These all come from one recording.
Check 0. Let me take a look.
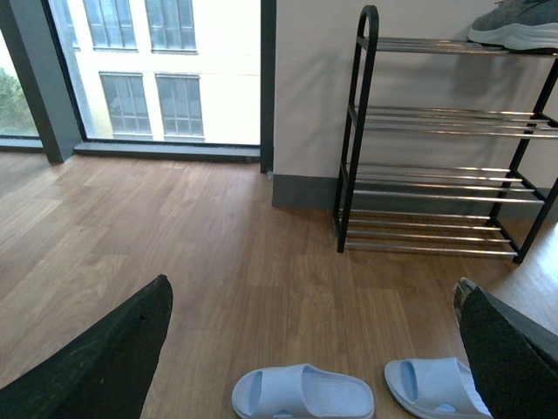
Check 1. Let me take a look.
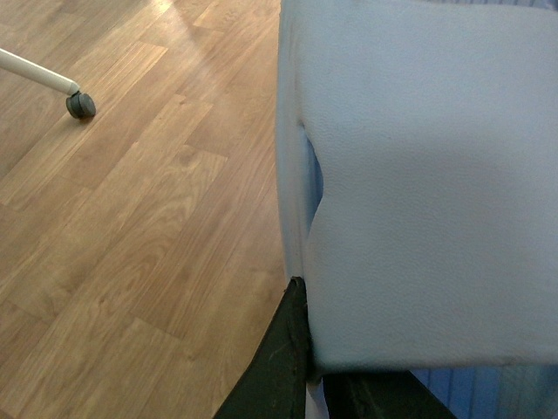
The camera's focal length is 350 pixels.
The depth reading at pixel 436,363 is 2.4 inches.
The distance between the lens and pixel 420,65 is 3.1 inches.
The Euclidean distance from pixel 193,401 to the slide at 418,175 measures 19.5 inches.
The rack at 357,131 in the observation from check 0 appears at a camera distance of 28.9 inches.
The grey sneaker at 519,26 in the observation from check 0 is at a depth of 23.0 inches.
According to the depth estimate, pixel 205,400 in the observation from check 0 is 23.1 inches from the camera.
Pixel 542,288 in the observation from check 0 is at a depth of 31.4 inches.
